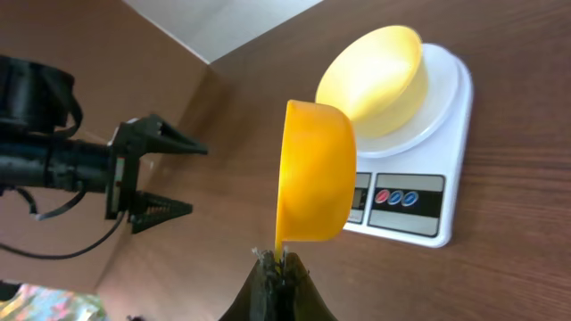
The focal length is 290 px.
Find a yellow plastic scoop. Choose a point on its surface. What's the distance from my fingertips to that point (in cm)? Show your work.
Where the fingertips would meet: pixel (282, 266), depth ~ 9.5 cm
Yellow plastic scoop: pixel (318, 144), depth ~ 10.8 cm
Forward = object depth - fingertip depth = 10.8 - 9.5 = 1.3 cm
Right of the fingertips ~ 1.3 cm
Down from the fingertips ~ -4.1 cm
Distance = sqrt(forward**2 + right**2 + down**2) = sqrt(1.3**2 + 1.3**2 + (-4.1)**2) = 4.5 cm
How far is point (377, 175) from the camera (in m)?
0.30
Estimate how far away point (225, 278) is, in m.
0.43
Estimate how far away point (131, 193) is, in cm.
36.9
